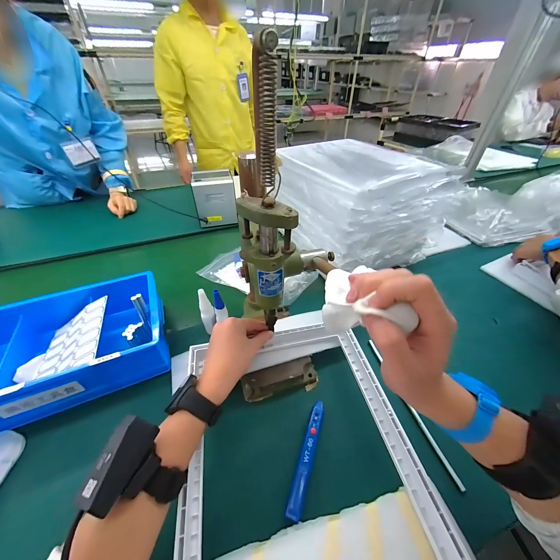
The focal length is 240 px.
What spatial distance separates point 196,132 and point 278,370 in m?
1.223

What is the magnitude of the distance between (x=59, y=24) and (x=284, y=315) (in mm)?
2402

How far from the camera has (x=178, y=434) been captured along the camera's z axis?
0.269 m

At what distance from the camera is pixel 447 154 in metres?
1.173

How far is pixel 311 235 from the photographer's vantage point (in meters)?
0.597

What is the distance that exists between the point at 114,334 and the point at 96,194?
816 mm

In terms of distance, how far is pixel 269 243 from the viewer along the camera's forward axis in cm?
28.8

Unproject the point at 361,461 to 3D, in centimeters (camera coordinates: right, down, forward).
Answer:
(11.2, 24.9, 33.5)

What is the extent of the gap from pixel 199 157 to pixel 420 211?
110.6cm

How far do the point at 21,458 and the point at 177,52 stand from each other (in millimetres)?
1301

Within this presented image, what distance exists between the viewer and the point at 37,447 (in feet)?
1.180

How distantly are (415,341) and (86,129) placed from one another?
105.0 centimetres

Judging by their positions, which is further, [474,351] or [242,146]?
[242,146]

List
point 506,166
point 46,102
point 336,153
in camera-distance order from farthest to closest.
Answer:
point 506,166 > point 46,102 > point 336,153

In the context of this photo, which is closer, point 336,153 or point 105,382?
point 105,382

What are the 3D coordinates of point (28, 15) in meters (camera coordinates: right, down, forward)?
(-0.618, -0.648, 0.600)

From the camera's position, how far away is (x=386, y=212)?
0.499 metres

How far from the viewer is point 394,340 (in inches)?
7.09

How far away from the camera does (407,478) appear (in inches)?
11.42

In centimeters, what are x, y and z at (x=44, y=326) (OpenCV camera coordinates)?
(-44.9, 8.9, 46.7)

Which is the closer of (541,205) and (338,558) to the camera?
(338,558)

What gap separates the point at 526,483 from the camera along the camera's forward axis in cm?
21.7

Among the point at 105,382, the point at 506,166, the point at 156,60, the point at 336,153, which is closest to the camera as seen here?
the point at 105,382
